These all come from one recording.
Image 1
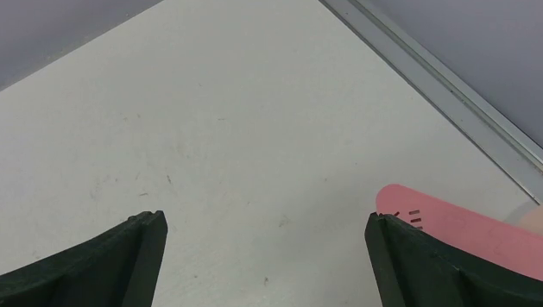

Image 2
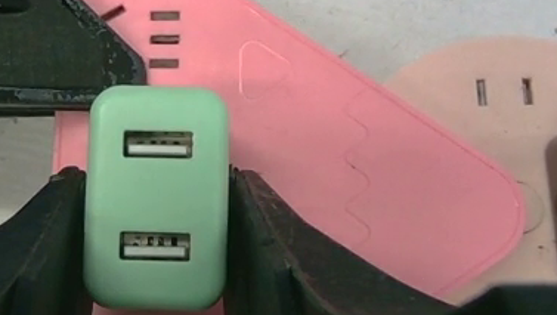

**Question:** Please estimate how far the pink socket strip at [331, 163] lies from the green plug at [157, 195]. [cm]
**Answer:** Estimated: 5.9 centimetres.

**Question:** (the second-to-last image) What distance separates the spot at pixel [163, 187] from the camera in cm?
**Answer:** Estimated at 38.1 centimetres.

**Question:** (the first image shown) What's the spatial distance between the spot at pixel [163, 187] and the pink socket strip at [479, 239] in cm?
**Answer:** Around 28.4 centimetres.

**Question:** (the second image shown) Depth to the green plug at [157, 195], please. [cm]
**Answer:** Roughly 11.1 centimetres.

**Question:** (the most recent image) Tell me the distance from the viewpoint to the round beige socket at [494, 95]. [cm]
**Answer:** Roughly 19.7 centimetres from the viewpoint.

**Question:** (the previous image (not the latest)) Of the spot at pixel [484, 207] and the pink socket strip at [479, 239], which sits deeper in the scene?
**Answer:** The spot at pixel [484, 207] is the farther one.

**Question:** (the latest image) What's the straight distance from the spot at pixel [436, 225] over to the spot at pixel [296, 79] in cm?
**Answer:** Around 4.8 centimetres, point to point.

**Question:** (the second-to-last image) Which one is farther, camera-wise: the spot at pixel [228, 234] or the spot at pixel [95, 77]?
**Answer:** That would be the spot at pixel [95, 77].

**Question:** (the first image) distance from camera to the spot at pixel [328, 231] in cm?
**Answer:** Somewhere near 32.2 centimetres.

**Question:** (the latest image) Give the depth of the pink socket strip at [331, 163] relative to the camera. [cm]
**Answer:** It's 16.0 centimetres away.

